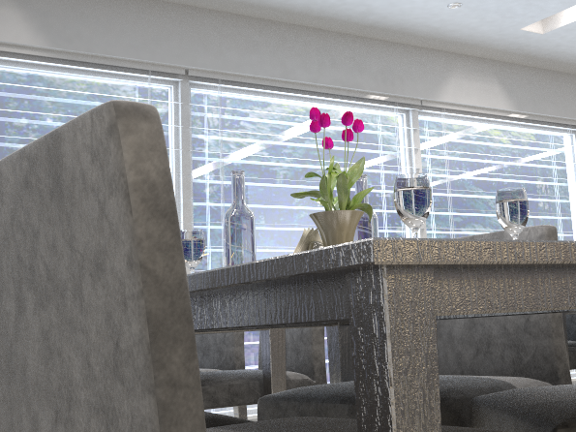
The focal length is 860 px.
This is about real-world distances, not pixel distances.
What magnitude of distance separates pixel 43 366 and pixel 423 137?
5.43m

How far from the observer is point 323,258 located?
683 mm

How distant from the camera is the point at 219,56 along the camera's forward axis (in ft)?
16.8

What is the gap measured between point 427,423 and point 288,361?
1.97m

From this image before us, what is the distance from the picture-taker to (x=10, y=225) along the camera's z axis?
34.8 inches

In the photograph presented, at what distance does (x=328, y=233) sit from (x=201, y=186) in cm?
387

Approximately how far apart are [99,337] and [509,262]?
344 mm

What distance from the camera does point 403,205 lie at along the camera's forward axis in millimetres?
1159

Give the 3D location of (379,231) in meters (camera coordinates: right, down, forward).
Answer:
(0.62, 0.11, 5.77)

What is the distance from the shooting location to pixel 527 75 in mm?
6488

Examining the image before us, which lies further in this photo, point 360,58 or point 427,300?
point 360,58

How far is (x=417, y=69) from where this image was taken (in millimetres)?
5920

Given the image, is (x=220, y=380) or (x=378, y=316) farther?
(x=220, y=380)

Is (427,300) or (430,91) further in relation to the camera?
(430,91)

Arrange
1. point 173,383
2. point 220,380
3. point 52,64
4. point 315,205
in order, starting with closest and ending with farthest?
point 173,383
point 220,380
point 52,64
point 315,205

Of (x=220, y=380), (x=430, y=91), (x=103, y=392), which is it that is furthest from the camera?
(x=430, y=91)

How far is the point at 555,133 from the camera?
22.3 feet

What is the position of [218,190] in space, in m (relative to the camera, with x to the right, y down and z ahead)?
(-0.42, -0.16, 5.19)

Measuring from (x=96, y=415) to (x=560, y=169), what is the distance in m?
6.51

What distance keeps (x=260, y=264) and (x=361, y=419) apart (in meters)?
0.17

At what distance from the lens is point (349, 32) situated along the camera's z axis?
562 cm

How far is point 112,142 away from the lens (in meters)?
0.68

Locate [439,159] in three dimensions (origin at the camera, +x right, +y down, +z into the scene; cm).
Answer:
(110, -41, 613)
